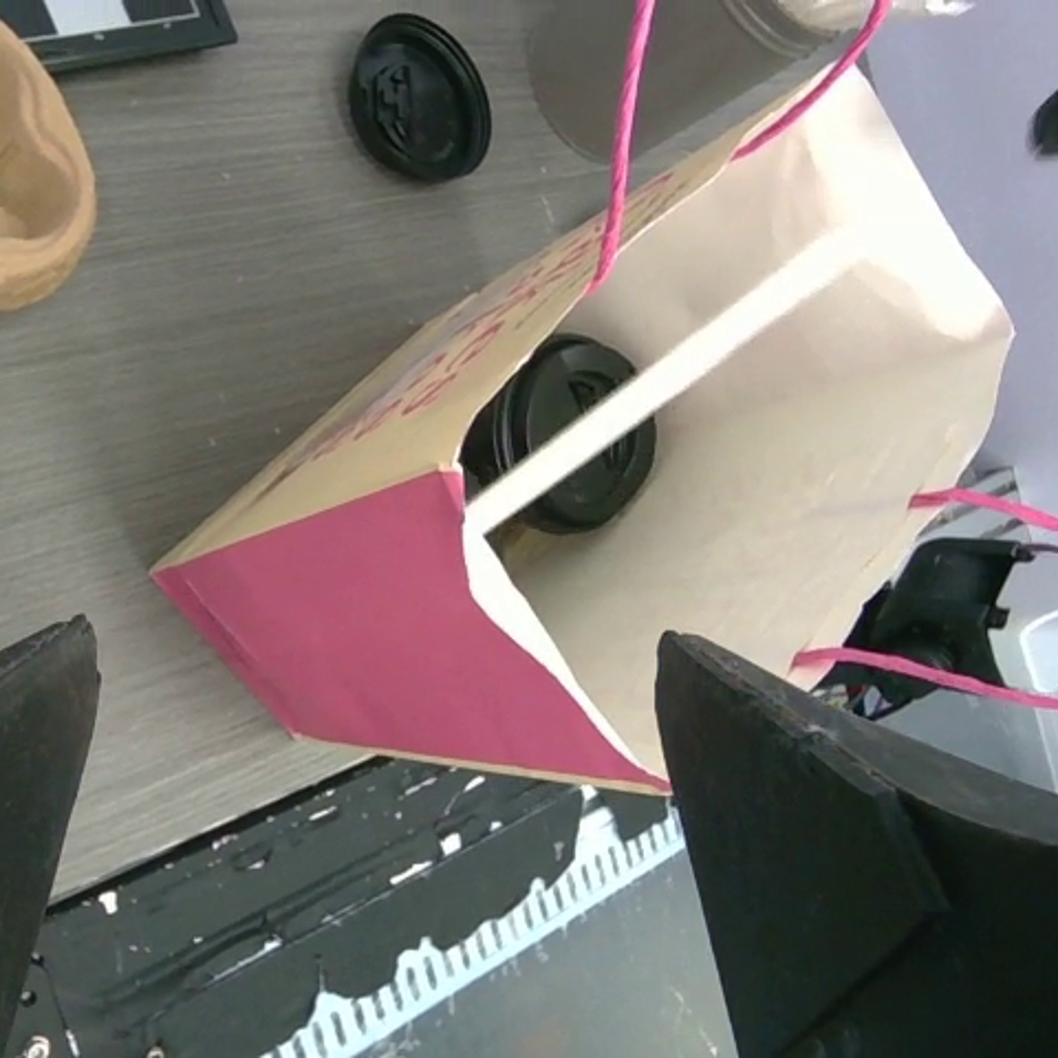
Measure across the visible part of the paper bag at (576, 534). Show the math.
Real size ≈ 31.2 cm
Edge pixels: (306, 735), (959, 250)
Apparent size = √((959 − 306)² + (735 − 250)²) = 813 px
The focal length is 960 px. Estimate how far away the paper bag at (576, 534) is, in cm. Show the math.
Depth = focal length × real size ÷ apparent size = 960 × 31.2 ÷ 813 = 36.8 cm
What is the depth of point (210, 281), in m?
0.47
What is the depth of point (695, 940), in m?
0.58
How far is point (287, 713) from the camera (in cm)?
44.3
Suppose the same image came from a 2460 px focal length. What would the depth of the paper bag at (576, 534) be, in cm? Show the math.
Depth = focal length × real size ÷ apparent size = 2460 × 31.2 ÷ 813 = 94.4 cm
